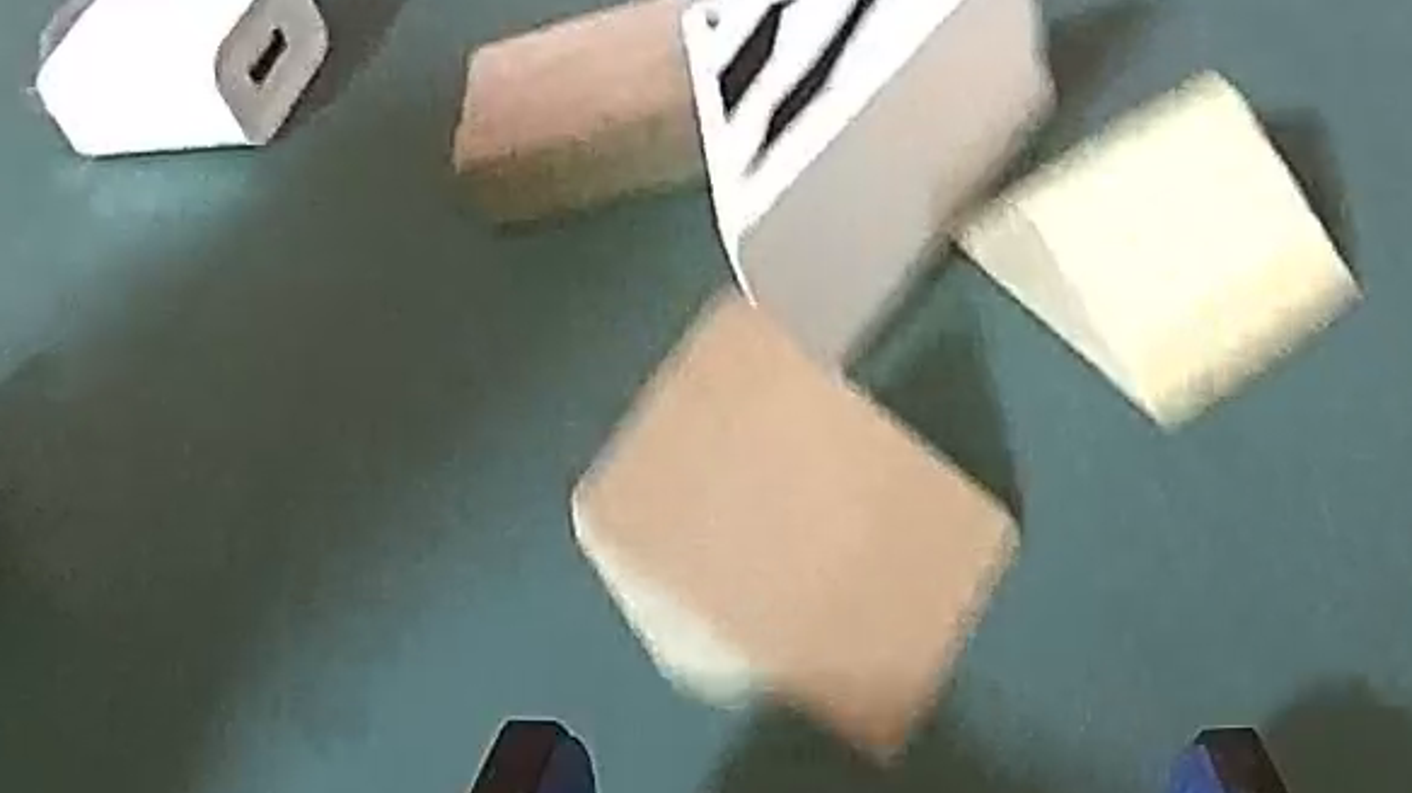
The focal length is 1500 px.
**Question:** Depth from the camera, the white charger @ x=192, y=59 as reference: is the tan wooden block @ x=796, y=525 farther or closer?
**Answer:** closer

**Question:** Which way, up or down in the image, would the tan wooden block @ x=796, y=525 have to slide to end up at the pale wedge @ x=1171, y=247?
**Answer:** up

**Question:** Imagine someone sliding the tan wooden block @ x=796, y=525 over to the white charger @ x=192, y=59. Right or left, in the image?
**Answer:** left

